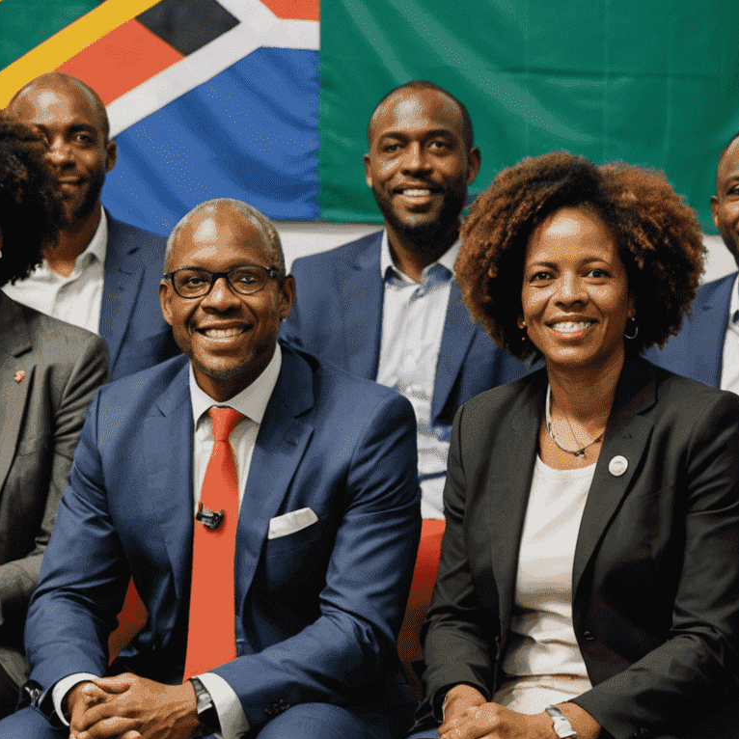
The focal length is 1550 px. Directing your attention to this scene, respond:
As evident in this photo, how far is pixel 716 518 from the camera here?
265 cm

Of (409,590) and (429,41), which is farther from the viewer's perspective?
(429,41)

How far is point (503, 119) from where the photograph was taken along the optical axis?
16.5ft

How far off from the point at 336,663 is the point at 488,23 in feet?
9.34

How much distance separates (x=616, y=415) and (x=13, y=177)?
1462 millimetres

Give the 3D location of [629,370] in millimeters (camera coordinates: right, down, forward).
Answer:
(479, 3, 2841)

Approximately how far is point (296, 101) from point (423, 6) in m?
0.52

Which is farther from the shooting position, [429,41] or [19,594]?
[429,41]

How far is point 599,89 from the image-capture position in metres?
5.01

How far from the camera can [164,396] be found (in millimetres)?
2988

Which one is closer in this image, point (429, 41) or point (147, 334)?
point (147, 334)

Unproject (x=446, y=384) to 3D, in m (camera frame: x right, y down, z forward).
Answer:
(0.19, 0.04, 3.81)

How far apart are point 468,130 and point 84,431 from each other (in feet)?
5.45

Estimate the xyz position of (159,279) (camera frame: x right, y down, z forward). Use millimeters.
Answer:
(-554, -239, 4128)

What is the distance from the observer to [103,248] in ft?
13.9

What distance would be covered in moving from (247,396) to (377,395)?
0.25 meters

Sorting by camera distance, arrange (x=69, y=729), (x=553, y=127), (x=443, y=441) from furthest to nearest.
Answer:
(x=553, y=127) > (x=443, y=441) > (x=69, y=729)

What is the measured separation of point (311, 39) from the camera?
16.6ft

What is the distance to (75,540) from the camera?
2953 millimetres

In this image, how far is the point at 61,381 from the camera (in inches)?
127

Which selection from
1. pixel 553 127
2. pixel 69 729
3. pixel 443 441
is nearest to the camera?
pixel 69 729

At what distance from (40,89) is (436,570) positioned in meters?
1.98

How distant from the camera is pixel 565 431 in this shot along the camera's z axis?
9.38ft
